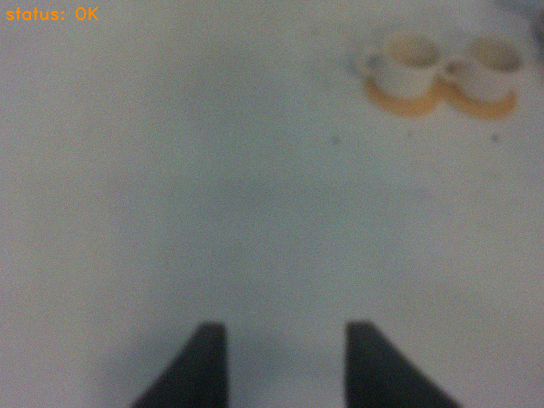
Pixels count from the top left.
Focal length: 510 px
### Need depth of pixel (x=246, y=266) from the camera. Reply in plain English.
From the viewpoint of this photo, pixel (x=246, y=266) is 14.1 in away.

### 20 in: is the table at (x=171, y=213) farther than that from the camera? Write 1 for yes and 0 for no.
0

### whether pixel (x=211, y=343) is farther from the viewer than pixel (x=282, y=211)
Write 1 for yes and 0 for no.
0

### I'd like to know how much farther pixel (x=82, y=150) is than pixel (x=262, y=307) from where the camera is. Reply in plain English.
Measured from the camera, pixel (x=82, y=150) sits behind pixel (x=262, y=307) by 2.5 in.

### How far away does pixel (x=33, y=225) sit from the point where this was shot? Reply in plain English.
The camera depth at pixel (x=33, y=225) is 14.3 in.

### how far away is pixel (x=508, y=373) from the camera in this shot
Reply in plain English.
Along the camera's viewing axis, pixel (x=508, y=373) is 13.1 in out.

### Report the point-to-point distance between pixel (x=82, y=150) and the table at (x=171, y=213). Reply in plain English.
The real-world distance between pixel (x=82, y=150) and the table at (x=171, y=213) is approximately 3.7 in.

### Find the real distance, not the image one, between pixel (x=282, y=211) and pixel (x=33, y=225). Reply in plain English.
As the crow flies, pixel (x=282, y=211) to pixel (x=33, y=225) is 6.9 in.

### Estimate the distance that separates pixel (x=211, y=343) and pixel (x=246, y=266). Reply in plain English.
The real-world distance between pixel (x=211, y=343) and pixel (x=246, y=266) is approximately 9.8 in.

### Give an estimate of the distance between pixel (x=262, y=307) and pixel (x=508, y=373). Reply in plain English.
Pixel (x=262, y=307) and pixel (x=508, y=373) are 6.4 in apart.

